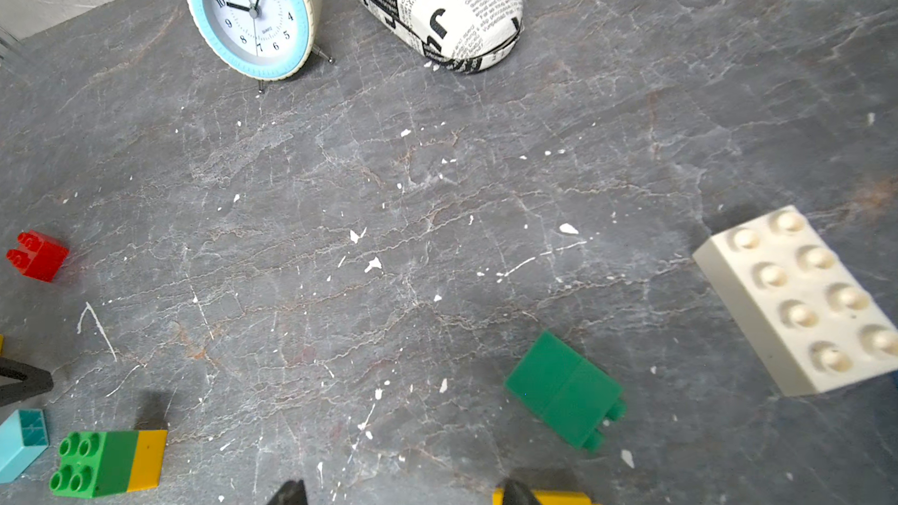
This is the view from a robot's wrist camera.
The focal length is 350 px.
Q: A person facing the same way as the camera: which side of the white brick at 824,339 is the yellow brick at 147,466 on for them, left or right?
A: left
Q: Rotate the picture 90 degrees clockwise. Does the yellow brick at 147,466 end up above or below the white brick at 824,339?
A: above
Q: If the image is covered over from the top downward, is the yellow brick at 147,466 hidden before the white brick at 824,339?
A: no
